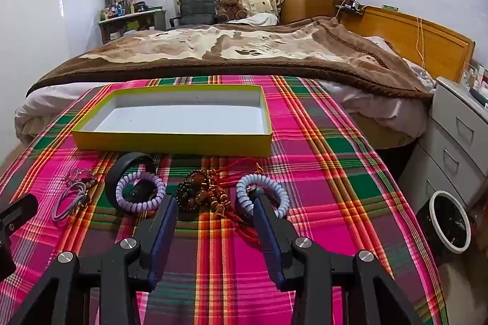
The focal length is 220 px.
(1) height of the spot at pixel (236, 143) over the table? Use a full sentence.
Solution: Relative to the table, the height of the spot at pixel (236, 143) is 2cm.
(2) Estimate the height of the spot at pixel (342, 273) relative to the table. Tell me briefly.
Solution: The spot at pixel (342, 273) is 9cm above the table.
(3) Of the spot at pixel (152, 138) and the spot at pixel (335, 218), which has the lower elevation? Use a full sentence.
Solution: Of the spot at pixel (152, 138) and the spot at pixel (335, 218), the spot at pixel (335, 218) is lower.
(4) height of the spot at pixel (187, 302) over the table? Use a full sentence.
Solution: Measured up from the table, the spot at pixel (187, 302) is at 0cm.
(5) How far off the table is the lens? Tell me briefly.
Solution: The lens's height over the table is 17cm.
